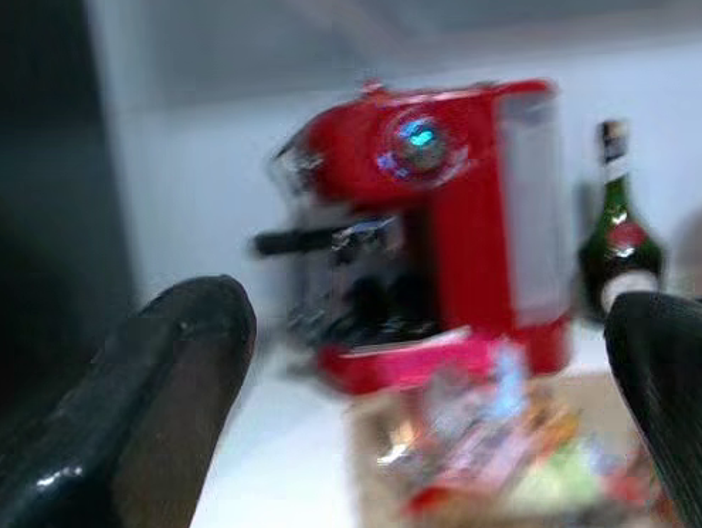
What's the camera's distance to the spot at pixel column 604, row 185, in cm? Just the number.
63.9

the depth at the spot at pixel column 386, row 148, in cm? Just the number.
50.2

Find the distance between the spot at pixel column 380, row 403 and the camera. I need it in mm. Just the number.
509

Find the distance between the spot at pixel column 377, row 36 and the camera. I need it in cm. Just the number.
74.4

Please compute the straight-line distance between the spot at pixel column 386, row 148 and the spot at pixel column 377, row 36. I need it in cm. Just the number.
31.3

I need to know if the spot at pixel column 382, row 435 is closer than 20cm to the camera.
no

